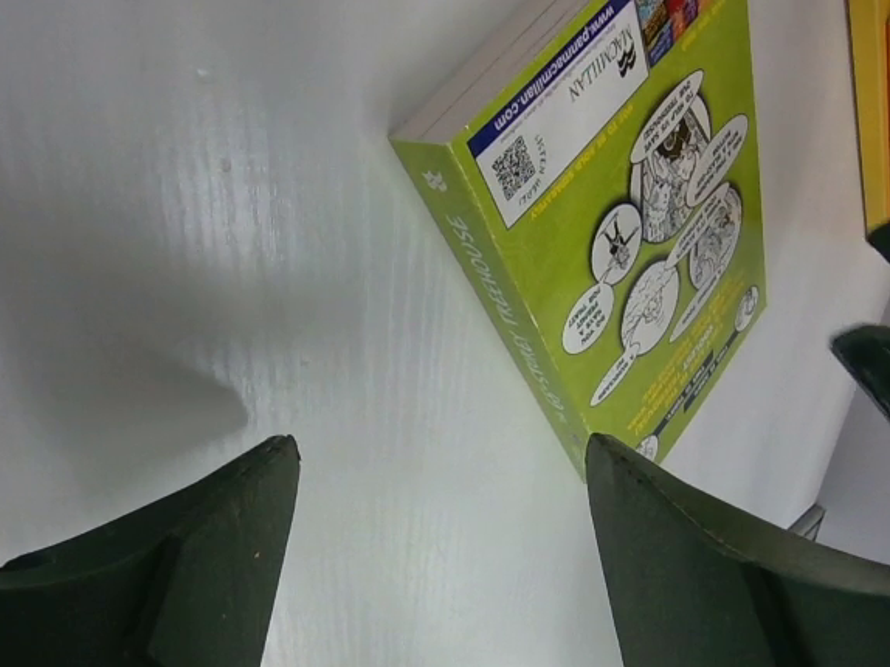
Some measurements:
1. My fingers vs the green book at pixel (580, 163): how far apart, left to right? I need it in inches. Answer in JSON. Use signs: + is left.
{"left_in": -1.5}
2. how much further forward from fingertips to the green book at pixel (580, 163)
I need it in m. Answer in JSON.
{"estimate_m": 0.074}
